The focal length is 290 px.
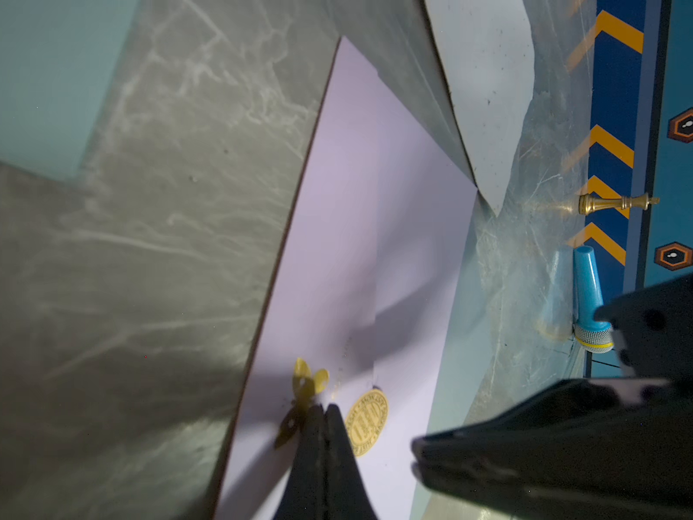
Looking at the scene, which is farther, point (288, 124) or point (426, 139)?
point (426, 139)

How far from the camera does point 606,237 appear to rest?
1.908 ft

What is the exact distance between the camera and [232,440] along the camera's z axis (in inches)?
2.98

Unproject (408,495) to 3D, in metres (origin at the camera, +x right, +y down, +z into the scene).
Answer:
(0.030, 0.110, 0.151)

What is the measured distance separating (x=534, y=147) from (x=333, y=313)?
26.1 centimetres

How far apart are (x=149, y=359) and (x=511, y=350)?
28.0cm

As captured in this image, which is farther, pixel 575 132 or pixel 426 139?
pixel 575 132

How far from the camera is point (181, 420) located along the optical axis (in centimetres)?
6.6

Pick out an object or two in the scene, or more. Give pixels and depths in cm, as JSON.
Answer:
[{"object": "gold butterfly", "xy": [305, 382], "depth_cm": 9.3}, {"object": "round gold seal", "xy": [366, 423], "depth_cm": 11.9}, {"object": "white sheet", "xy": [491, 89], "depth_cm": 18.7}, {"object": "pale blue-grey sheet", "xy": [455, 324], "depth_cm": 17.3}]

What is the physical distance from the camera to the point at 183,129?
6.1cm

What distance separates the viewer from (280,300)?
8.2 cm

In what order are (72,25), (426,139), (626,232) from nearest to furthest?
1. (72,25)
2. (426,139)
3. (626,232)

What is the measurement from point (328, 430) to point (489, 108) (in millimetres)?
192

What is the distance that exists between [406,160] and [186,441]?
11.6cm

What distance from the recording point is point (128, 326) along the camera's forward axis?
0.188 feet

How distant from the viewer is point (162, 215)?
6.0 centimetres

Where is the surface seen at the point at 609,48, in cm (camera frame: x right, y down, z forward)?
(43.3, -32.8, 51.1)

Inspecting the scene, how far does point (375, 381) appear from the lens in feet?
0.398
